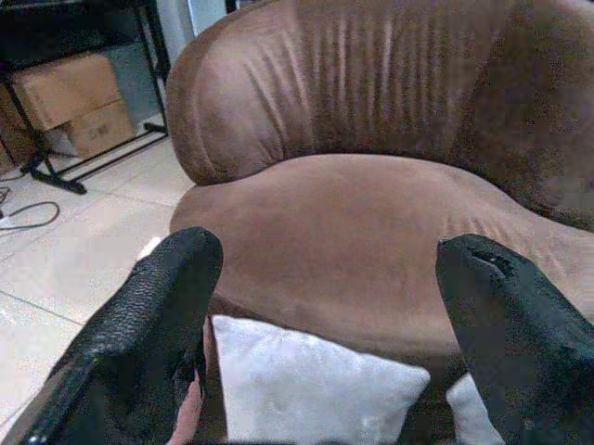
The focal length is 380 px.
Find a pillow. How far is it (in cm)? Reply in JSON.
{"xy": [298, 388], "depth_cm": 43.7}
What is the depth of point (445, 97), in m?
0.778
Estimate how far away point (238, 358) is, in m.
0.471
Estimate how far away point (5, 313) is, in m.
1.065
